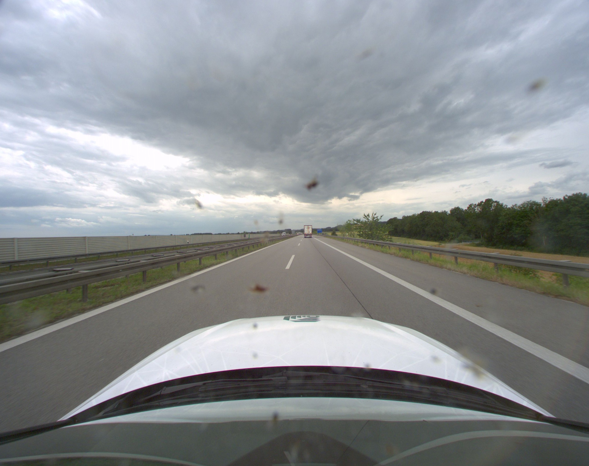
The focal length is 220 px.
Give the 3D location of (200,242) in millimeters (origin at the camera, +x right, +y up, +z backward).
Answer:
(-19748, -2093, -44515)

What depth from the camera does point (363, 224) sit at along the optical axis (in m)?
38.2

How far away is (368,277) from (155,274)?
7681mm

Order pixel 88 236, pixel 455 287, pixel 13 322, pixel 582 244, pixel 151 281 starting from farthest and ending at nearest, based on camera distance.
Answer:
pixel 582 244 → pixel 88 236 → pixel 151 281 → pixel 455 287 → pixel 13 322

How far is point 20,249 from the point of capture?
15692 mm

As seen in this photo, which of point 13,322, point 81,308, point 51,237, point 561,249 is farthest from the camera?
point 561,249

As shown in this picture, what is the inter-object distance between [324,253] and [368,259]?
4.11 metres

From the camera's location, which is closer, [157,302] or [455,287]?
[157,302]

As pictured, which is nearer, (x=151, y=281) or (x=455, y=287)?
(x=455, y=287)

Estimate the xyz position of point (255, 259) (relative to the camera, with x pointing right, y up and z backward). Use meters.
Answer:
(-2.58, -1.63, -13.08)

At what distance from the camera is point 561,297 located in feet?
15.8

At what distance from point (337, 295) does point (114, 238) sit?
27.6 m

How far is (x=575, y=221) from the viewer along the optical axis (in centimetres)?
5847

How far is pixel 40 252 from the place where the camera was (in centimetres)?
1683

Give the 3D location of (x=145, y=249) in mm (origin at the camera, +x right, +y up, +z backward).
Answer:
(-18026, -2005, -25885)

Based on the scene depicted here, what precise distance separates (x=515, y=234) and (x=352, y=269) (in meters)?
100

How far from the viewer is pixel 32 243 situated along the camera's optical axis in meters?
16.4

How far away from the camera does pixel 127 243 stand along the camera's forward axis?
83.3 ft

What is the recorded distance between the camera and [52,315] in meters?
4.14

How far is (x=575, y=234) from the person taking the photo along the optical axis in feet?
194

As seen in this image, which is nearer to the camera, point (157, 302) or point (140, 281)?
point (157, 302)

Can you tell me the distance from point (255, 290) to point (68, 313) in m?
3.75

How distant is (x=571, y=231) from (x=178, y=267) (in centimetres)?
9357
